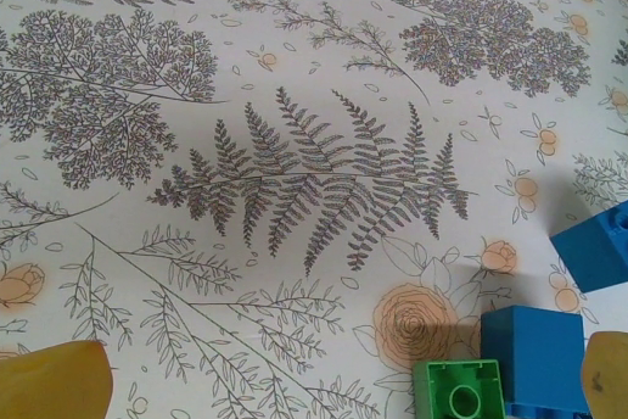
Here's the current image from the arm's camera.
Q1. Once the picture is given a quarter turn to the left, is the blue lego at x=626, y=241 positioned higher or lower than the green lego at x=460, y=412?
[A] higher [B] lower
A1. [A]

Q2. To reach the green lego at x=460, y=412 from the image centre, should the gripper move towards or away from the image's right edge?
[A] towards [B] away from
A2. [A]

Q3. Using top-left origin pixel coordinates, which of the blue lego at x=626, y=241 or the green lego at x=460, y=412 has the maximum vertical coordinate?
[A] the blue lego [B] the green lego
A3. [B]

